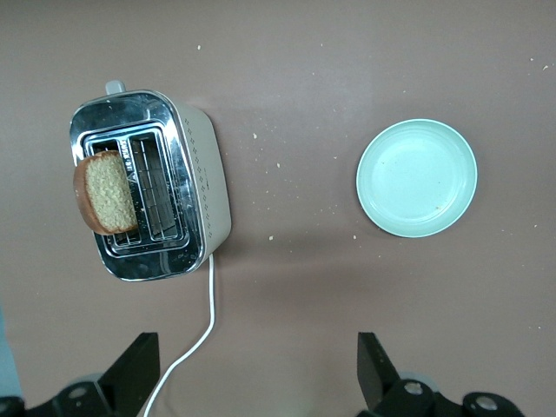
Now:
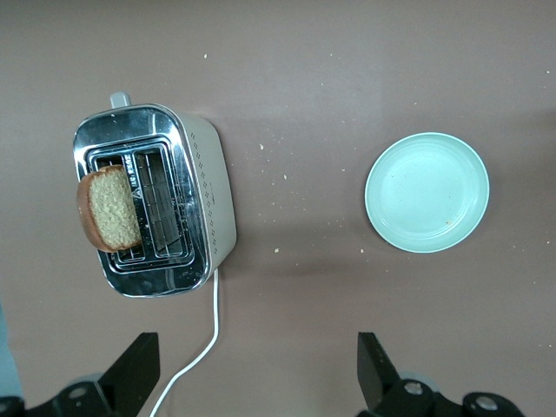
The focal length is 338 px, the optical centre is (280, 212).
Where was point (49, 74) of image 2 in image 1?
[44, 67]
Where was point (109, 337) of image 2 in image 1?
[106, 327]
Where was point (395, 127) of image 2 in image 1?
[385, 114]
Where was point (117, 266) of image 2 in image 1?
[114, 250]
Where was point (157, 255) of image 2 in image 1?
[153, 239]
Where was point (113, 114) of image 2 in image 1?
[108, 100]
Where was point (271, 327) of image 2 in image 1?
[266, 314]
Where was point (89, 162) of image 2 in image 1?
[85, 147]
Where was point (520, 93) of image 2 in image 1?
[505, 80]
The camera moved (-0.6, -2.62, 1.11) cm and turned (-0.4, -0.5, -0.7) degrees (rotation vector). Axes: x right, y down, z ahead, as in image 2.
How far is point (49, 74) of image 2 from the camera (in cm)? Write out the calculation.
Match in image 1: (44, 67)
Lens distortion: small
Corrected for the turn = (44, 67) rotated by (0.4, 0.5, 0.7) degrees = (49, 62)
Shift in y = 62 - 74 = -12 px
Pixels from centre = 62 - 212 = -150 px
Depth = (focal length × move down - pixels from centre × move ahead) / shift = (338 × (-2.62) - (-150) × 1.11) / (-12) = (-885.56 - (-166.5)) / (-12) = -719.06 / (-12) = 59.9 cm
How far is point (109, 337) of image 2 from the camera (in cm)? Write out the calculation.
Match in image 1: (106, 327)
Lens distortion: small
Corrected for the turn = (106, 327) rotated by (0.4, 0.5, 0.7) degrees = (109, 322)
Shift in y = 322 - 337 = -15 px
Pixels from centre = 322 - 212 = 110 px
Depth = (focal length × move down - pixels from centre × move ahead) / shift = (338 × (-2.62) - 110 × 1.11) / (-15) = (-885.56 - 122.1) / (-15) = -1007.66 / (-15) = 67.2 cm
